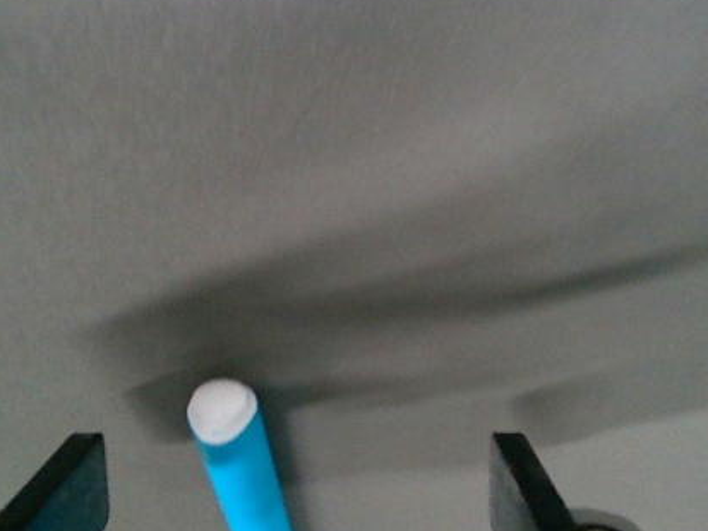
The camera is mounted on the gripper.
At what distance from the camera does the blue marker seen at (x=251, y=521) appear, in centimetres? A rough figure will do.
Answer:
15 cm.
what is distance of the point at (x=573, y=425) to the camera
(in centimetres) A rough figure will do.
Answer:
15 cm.
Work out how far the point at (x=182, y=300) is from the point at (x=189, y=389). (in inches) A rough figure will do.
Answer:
1 in.
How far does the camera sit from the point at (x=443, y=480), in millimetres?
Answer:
167 mm.
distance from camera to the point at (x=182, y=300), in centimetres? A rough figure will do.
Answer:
13 cm.
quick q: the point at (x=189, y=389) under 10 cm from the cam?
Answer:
No.
